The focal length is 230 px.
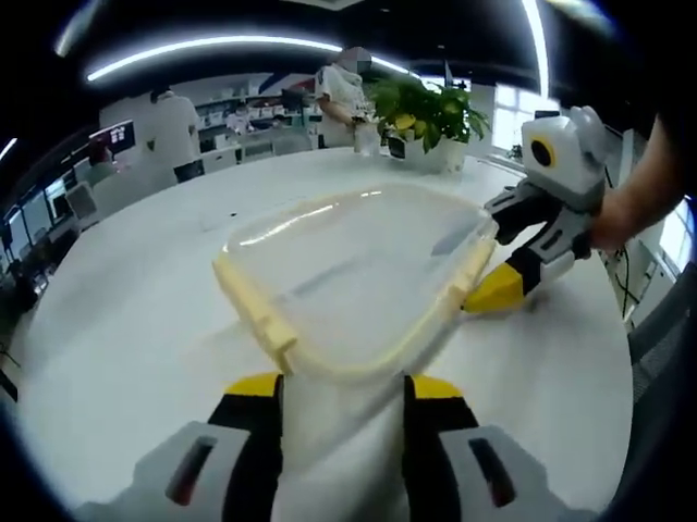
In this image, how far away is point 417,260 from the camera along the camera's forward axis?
0.19m

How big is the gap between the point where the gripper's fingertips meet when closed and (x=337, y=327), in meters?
0.02

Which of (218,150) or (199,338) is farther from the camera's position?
(218,150)

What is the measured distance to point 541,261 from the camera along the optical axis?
0.12 meters

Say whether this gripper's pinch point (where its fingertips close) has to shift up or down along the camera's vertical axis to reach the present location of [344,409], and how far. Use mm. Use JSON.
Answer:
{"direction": "down", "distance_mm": 25}

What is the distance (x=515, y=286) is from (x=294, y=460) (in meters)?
0.17

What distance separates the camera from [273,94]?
4132 millimetres

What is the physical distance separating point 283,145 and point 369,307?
2.93 meters

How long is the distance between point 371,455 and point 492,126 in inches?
237.68

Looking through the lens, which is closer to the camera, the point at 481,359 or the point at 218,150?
the point at 481,359

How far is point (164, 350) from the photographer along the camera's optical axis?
128 mm

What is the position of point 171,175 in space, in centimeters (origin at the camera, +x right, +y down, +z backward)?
(-87.7, -47.5, -84.2)

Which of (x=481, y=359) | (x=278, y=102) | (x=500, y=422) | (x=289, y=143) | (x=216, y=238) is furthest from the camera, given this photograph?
(x=278, y=102)

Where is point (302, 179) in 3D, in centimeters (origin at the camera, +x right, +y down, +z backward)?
(-9.9, -20.5, -49.2)

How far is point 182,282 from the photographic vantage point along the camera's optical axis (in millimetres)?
196

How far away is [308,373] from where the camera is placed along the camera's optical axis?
11.7 centimetres

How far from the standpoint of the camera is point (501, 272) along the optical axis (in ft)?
0.45

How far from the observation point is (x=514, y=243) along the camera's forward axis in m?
0.27

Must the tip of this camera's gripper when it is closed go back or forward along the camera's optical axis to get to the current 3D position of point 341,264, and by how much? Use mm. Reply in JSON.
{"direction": "forward", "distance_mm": 63}

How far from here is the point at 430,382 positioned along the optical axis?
9.3 cm

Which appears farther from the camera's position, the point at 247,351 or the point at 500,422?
the point at 247,351

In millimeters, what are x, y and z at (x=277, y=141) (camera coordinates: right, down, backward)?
(-846, -1588, -2452)

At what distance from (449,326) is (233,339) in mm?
157

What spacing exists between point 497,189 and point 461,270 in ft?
1.95

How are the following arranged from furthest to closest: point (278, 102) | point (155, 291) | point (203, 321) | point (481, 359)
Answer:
1. point (278, 102)
2. point (155, 291)
3. point (203, 321)
4. point (481, 359)

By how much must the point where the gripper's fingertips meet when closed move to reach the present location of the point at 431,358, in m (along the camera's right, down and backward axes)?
(0.059, 0.007, -0.010)

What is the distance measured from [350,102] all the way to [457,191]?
1.19 m
